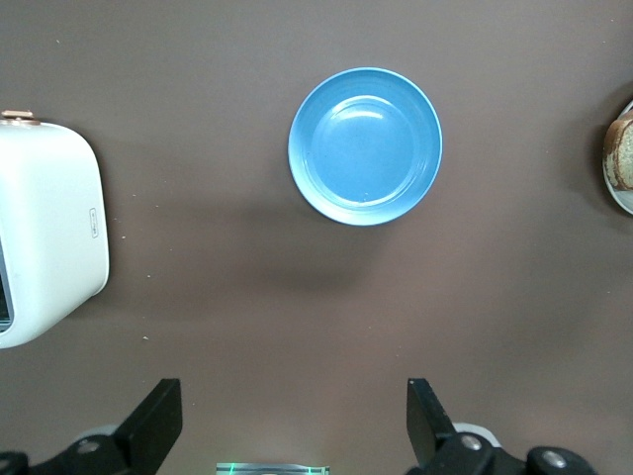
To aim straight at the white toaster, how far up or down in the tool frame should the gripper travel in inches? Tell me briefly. 1.8 inches up relative to the gripper axis.
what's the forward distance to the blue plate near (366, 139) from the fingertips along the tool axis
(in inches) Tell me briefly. 14.1 inches forward.
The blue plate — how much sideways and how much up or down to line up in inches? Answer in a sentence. The offset is 2.8 inches right and 6.6 inches up.
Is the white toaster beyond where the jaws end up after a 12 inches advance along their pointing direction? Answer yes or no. No.
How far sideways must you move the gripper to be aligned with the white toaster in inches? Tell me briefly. 10.7 inches left, roughly.
